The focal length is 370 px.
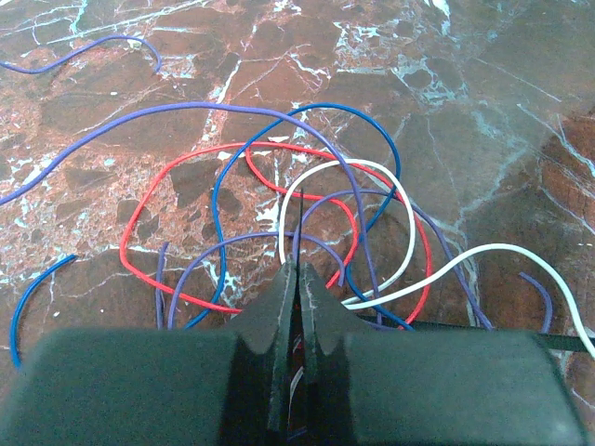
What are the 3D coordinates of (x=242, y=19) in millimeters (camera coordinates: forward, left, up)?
(252, 39, 143)

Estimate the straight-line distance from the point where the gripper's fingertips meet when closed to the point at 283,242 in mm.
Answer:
16

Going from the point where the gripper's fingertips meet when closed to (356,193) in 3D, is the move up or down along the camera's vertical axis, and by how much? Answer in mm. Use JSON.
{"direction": "up", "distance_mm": 33}

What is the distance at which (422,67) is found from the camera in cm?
23.1

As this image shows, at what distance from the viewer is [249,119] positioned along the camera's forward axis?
0.664 ft

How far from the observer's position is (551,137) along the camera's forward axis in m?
0.203

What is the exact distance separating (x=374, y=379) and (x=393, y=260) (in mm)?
134

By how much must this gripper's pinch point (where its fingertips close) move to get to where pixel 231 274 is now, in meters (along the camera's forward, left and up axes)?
(0.005, 0.022, -0.003)

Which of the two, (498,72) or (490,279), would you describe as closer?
(490,279)

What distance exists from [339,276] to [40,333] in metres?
0.120

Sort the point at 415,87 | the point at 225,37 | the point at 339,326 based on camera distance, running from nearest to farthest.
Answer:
1. the point at 339,326
2. the point at 415,87
3. the point at 225,37

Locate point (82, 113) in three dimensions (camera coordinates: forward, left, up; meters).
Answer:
(0.201, 0.121, 0.062)

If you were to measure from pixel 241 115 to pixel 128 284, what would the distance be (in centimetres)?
10.8

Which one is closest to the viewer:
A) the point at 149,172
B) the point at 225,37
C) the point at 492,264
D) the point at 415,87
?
the point at 492,264

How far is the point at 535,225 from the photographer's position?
0.567 feet

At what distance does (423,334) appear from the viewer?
1.35 inches

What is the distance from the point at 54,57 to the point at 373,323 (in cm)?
24.7

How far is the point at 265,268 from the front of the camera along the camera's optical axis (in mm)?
157

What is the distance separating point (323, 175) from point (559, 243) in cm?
11.5

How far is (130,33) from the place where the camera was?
240 millimetres

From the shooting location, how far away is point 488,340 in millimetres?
34

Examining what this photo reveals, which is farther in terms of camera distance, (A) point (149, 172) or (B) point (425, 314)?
(A) point (149, 172)

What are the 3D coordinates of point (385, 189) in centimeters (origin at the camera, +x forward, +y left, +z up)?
(18.0, -4.3, 1.7)

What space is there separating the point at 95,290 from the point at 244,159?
0.091 metres

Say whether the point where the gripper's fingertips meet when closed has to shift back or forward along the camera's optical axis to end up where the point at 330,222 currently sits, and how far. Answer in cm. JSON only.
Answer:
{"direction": "forward", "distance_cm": 2.0}

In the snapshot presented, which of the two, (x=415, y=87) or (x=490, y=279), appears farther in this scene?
(x=415, y=87)

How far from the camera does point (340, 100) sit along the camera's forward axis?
0.698ft
